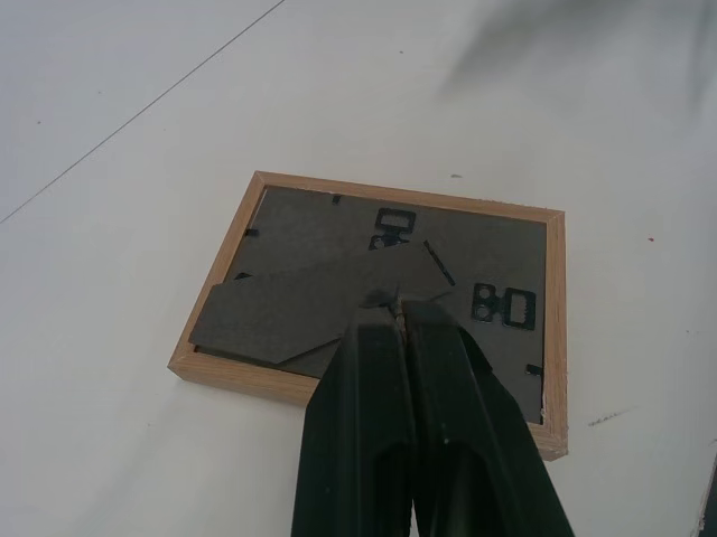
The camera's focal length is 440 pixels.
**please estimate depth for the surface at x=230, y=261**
174 millimeters.

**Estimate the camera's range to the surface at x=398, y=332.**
77 millimeters.

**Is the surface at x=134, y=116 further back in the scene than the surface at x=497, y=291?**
Yep.

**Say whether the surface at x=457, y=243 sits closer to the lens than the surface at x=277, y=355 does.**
Nope.

